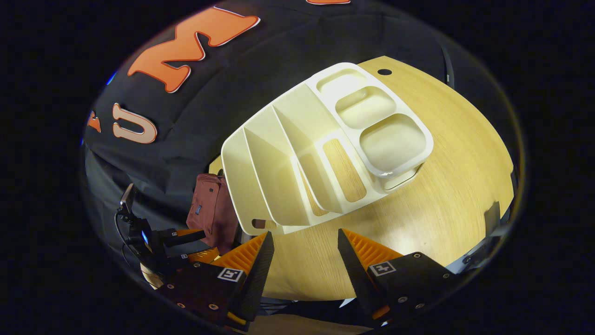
Prompt: How far does the camera sit from the spot at pixel (294,201)?
Response: Around 0.341 metres

Prompt: How far does the camera sit from the spot at pixel (258,251)?
Response: Around 0.106 metres

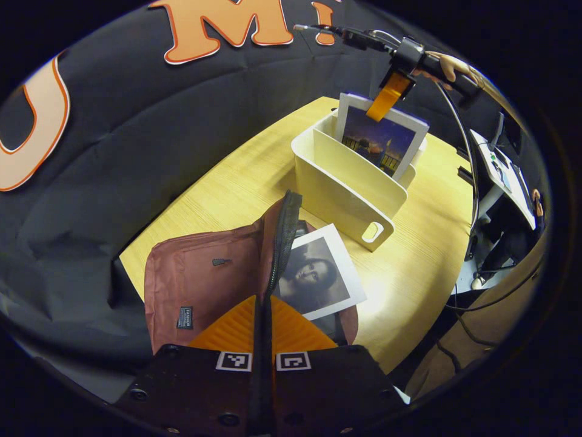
Prompt: How far does the camera sit from the spot at pixel (144,220)?
Response: Around 0.419 metres

Prompt: How far does the camera sit from the spot at pixel (391,257)?
Response: Around 0.401 metres

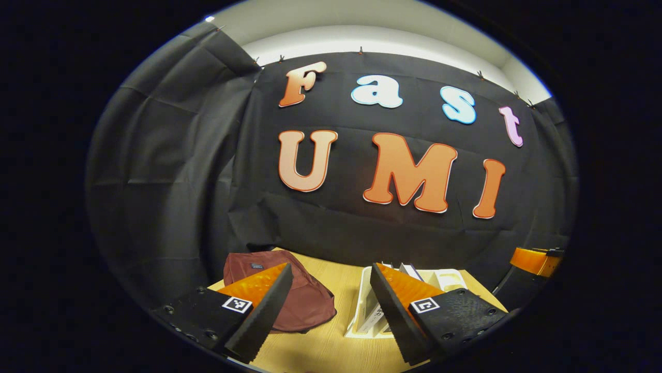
Prompt: How far does the camera sit from the spot at pixel (470,155)?
Response: Around 0.500 metres

Prompt: How far does the camera sit from the spot at pixel (415,160)?
Response: Around 0.593 metres

